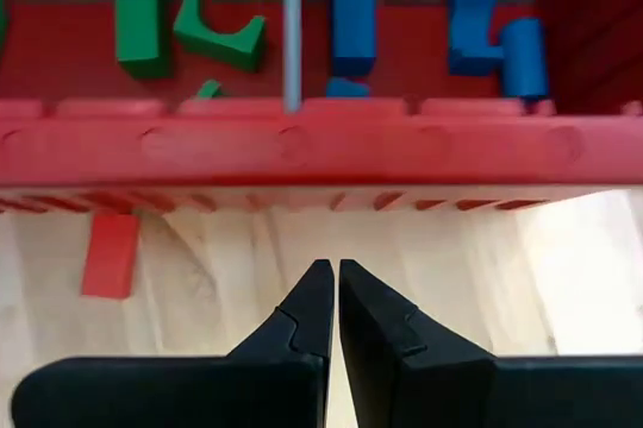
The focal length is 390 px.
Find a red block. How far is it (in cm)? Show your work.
Position in the image: (107, 278)
Edges: (89, 252), (133, 258)
Span in pixels = sqrt((133 - 89)**2 + (258 - 252)**2) = 44 px
True span ~ 3.2 cm
Depth = focal length * true span / span in pixels = 390 * 3.2 / 44 = 28.4 cm
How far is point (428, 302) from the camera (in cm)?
28.6
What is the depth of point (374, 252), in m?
0.290
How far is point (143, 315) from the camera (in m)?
0.282
